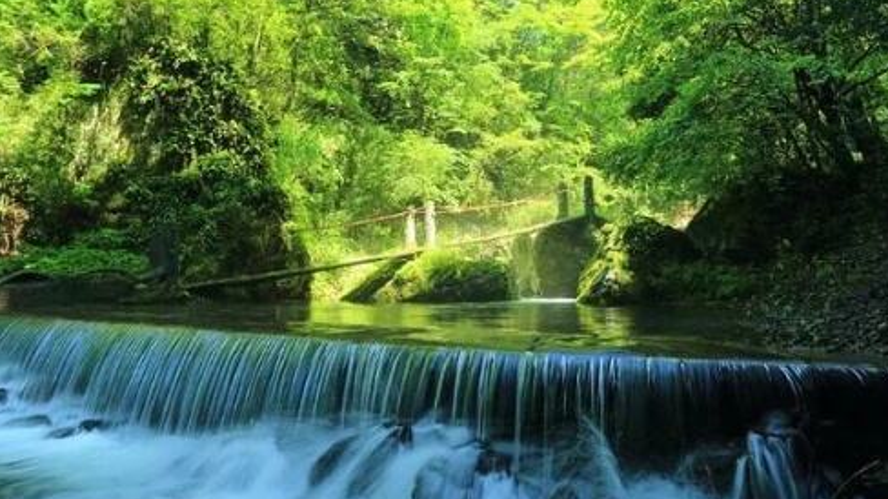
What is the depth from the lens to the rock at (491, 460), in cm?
618.0
